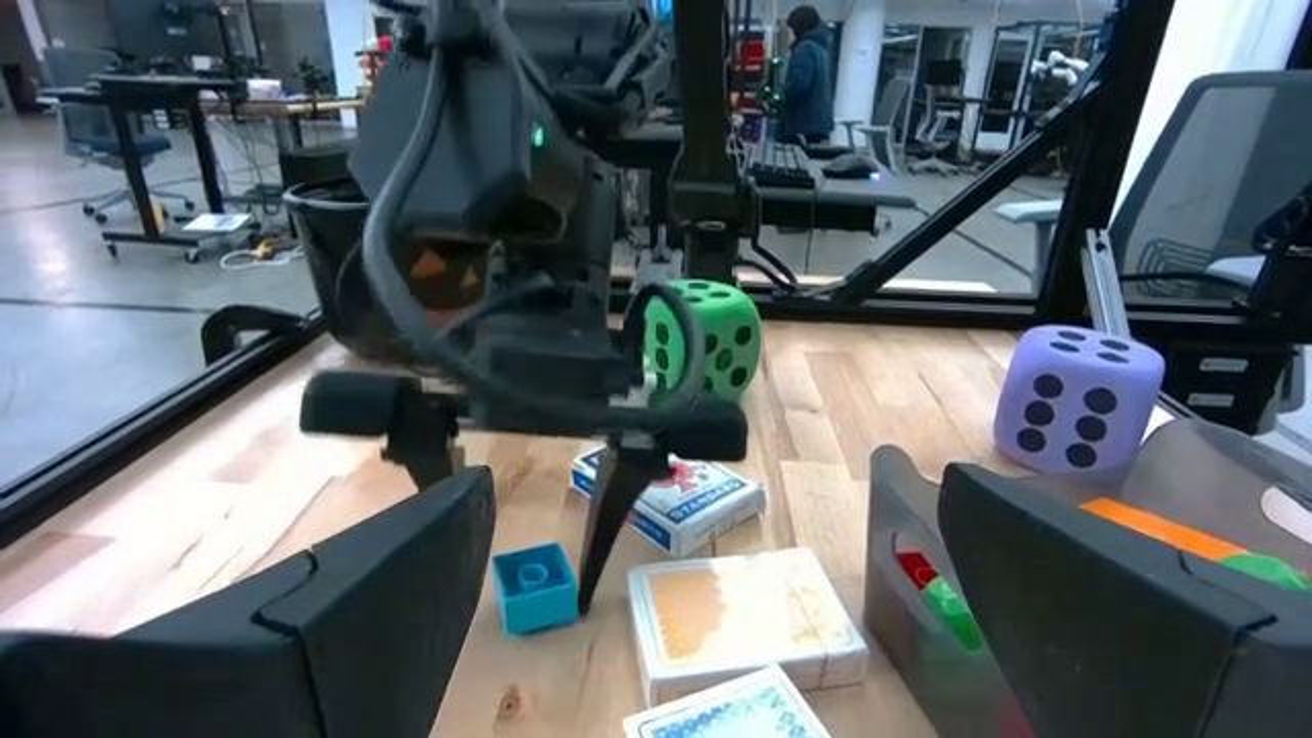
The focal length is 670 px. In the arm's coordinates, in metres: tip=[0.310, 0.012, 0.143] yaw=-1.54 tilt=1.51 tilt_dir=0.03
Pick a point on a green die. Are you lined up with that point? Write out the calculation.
Green die: at (726, 314)
Spot straight below the gripper: below the picture
Gap right in the picture ≈ 0.036 m
Gap up in the picture ≈ 0.368 m
Picture right, in the arm's axes = (cos(yaw), sin(yaw)) = (cos(-1.54), sin(-1.54)) = (0.031, -1.000)
Picture up, in the arm's axes = (-sin(yaw), cos(yaw)) = (1.000, 0.031)
Move = gap right × picture right + gap up × picture up = 0.036 × (0.031, -1.000) + 0.368 × (1.000, 0.031) = (0.369, -0.025) m
Goal = tip + move = (0.310, 0.012) + (0.369, -0.025) = (0.679, -0.013) m
Distance to move = √(0.369² + (-0.025)²) = 0.370 m
Lined up (within 0.02 m)? 0.370 ≥ 0.02, so no
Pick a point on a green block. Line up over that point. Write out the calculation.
Green block: at (939, 595)
Spot straight below the gripper: below the picture
Gap right in the picture ≈ 0.097 m
Gap up in the picture ≈ 0.104 m
Picture right, in the arm's axes = (cos(yaw), sin(yaw)) = (cos(-1.54), sin(-1.54)) = (0.031, -1.000)
Picture up, in the arm's axes = (-sin(yaw), cos(yaw)) = (1.000, 0.031)
Move = gap right × picture right + gap up × picture up = 0.097 × (0.031, -1.000) + 0.104 × (1.000, 0.031) = (0.107, -0.094) m
Goal = tip + move = (0.310, 0.012) + (0.107, -0.094) = (0.417, -0.082) m
Distance to move = √(0.107² + (-0.094)²) = 0.142 m
Already lined up (within 0.02 m)? 0.142 ≥ 0.02, so no
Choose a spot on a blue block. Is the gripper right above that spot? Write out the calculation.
Blue block: at (529, 570)
Spot straight below the gripper: below the picture
Gap right in the picture ≈ -0.069 m
Gap up in the picture ≈ 0.154 m
Picture right, in the arm's axes = (cos(yaw), sin(yaw)) = (cos(-1.54), sin(-1.54)) = (0.031, -1.000)
Picture up, in the arm's axes = (-sin(yaw), cos(yaw)) = (1.000, 0.031)
Move = gap right × picture right + gap up × picture up = -0.069 × (0.031, -1.000) + 0.154 × (1.000, 0.031) = (0.152, 0.074) m
Goal = tip + move = (0.310, 0.012) + (0.152, 0.074) = (0.462, 0.086) m
Distance to move = √(0.152² + 0.074²) = 0.169 m
Lined up (within 0.02 m)? 0.169 ≥ 0.02, so no
